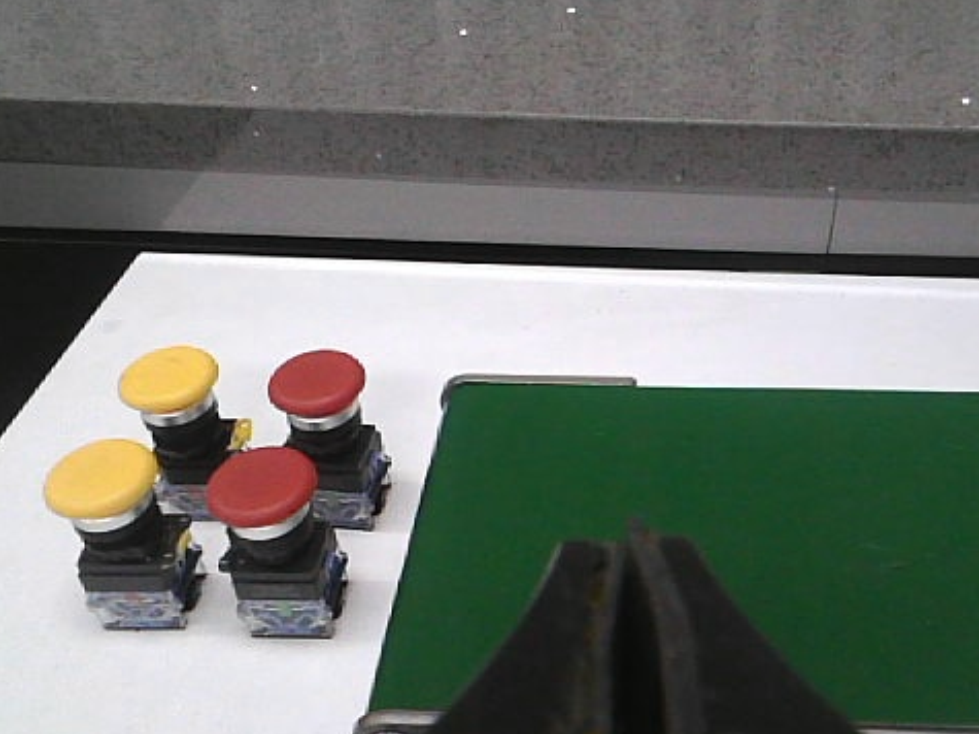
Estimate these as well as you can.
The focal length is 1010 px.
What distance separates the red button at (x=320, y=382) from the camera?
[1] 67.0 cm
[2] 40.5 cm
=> [2]
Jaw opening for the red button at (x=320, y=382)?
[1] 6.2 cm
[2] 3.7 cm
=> [2]
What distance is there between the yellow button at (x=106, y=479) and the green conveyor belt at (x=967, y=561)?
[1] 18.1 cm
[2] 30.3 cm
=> [2]
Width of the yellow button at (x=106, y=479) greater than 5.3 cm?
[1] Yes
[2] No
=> [2]
